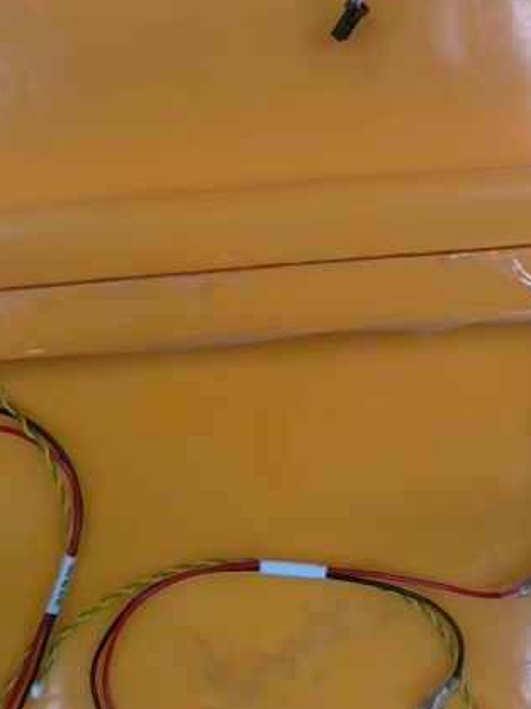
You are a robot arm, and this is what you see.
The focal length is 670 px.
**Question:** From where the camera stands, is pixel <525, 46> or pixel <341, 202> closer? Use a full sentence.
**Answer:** Of pixel <525, 46> and pixel <341, 202>, the one in front from the camera's view is pixel <341, 202>.

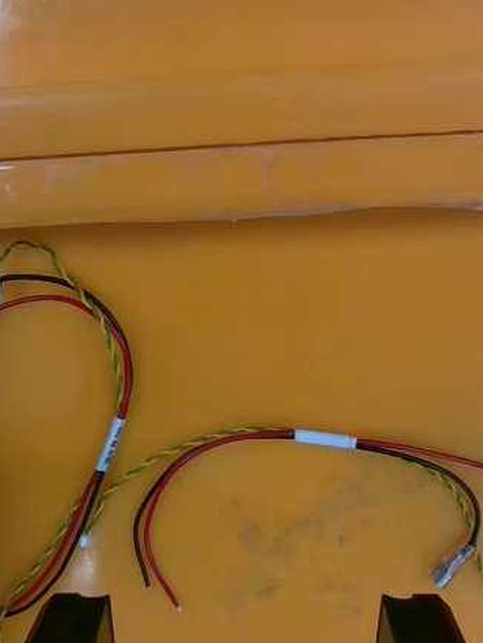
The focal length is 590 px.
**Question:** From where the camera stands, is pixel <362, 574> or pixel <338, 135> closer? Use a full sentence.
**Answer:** Of pixel <362, 574> and pixel <338, 135>, the one in front from the camera's view is pixel <338, 135>.

